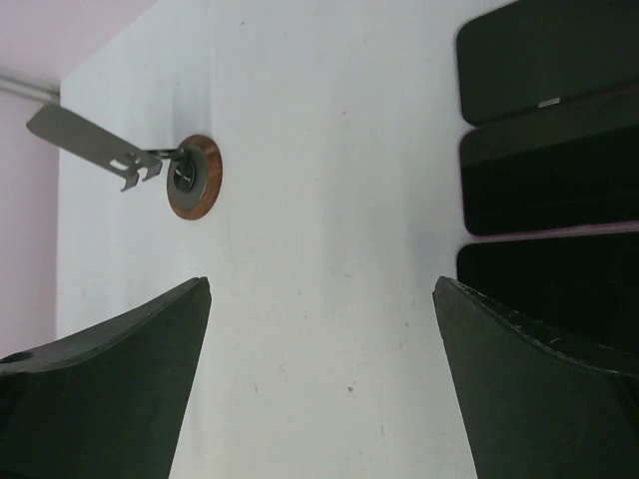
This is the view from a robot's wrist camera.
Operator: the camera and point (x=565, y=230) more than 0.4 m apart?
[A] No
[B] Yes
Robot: A
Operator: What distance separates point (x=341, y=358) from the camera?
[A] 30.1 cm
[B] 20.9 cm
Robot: A
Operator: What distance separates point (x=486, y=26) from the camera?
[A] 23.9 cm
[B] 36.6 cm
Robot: A
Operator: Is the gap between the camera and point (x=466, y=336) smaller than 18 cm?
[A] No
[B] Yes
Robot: B
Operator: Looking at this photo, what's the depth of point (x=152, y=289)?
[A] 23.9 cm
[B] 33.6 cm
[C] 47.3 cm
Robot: C
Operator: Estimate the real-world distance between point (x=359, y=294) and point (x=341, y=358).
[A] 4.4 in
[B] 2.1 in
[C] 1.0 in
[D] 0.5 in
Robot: B
